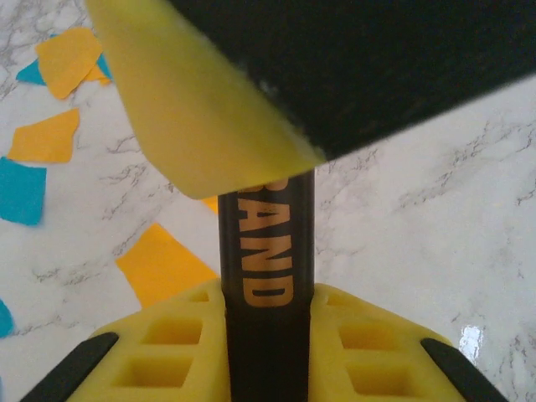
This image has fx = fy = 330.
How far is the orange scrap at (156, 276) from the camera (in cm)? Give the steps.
Actual size ≈ 4.3 cm
Edge pixels: (137, 296), (187, 248)
Apparent size = √((187 − 137)² + (296 − 248)²) = 69 px
Depth = focal length × actual size / apparent size = 330 × 4.3 / 69 = 20.6 cm
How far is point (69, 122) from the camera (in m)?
0.27
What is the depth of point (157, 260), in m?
0.22
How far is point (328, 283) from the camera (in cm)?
20.3
